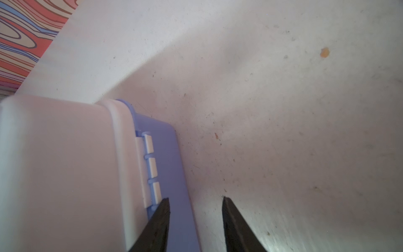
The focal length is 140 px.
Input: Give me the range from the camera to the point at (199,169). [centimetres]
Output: About 15.3 centimetres.
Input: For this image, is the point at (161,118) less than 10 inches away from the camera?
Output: Yes
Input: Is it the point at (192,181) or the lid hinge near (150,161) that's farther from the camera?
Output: I'd go with the point at (192,181).
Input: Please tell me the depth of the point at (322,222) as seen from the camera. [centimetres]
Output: Somewhere near 10.4 centimetres.
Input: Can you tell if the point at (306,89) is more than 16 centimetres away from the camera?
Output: No
